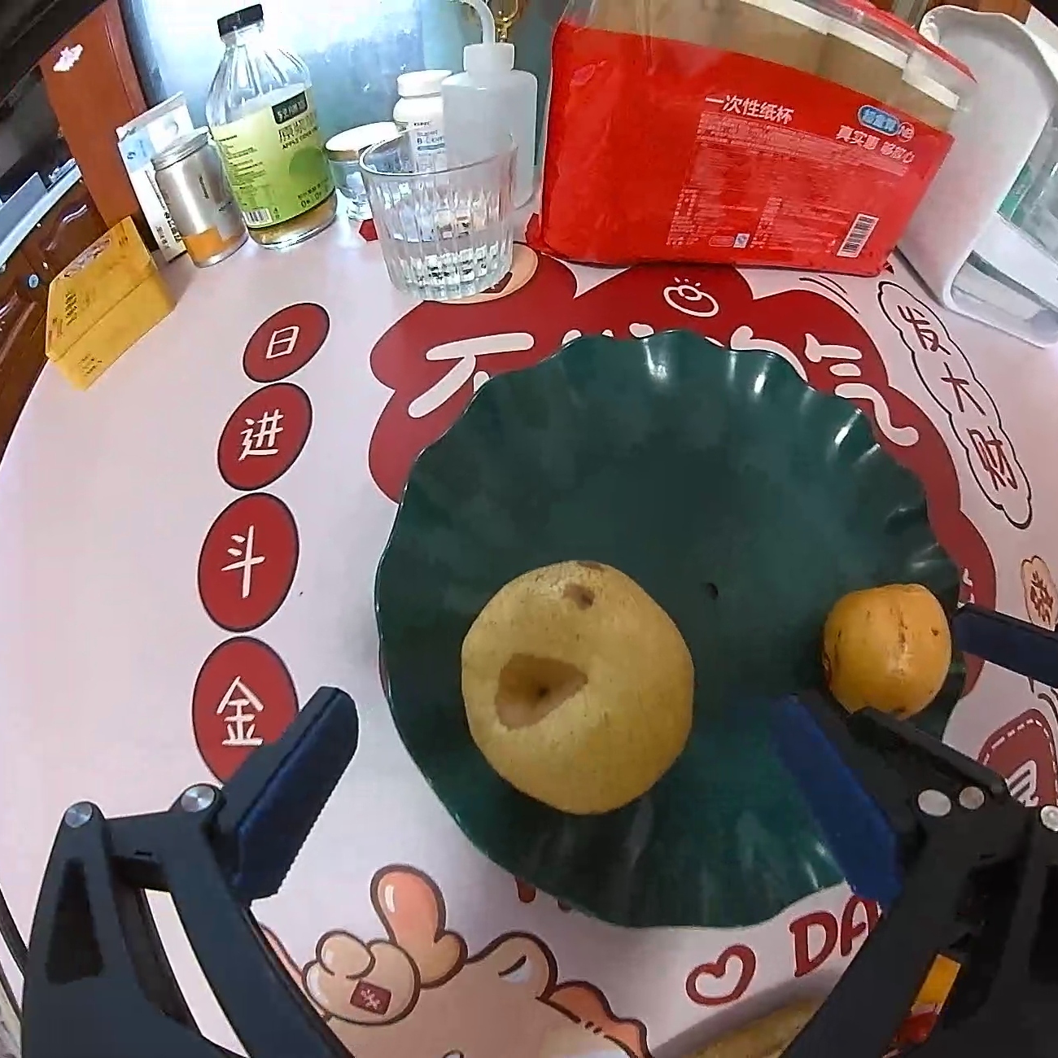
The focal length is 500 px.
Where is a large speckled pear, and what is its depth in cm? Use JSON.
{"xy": [574, 670], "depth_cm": 12.2}
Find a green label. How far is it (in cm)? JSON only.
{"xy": [277, 167], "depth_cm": 21.0}
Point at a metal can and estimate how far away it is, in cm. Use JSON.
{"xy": [208, 240], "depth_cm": 25.1}
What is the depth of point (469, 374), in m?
0.230
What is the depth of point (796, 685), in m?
0.176
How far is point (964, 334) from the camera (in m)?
0.293
